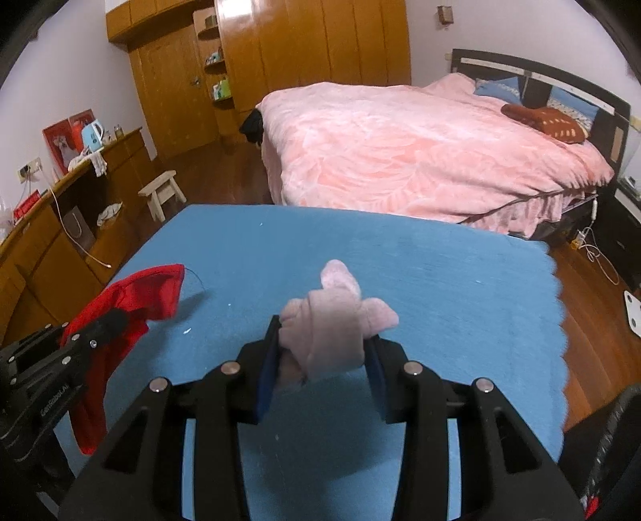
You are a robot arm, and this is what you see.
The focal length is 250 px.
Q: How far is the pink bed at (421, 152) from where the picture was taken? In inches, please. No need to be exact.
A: Depth: 18 in.
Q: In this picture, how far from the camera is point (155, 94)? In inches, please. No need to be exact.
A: The depth is 83 in.
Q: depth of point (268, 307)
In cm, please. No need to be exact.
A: About 23 cm.
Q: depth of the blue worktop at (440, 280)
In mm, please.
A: 226 mm from the camera.
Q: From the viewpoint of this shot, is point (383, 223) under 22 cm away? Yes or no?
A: no
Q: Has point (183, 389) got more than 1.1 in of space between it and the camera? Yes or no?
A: yes
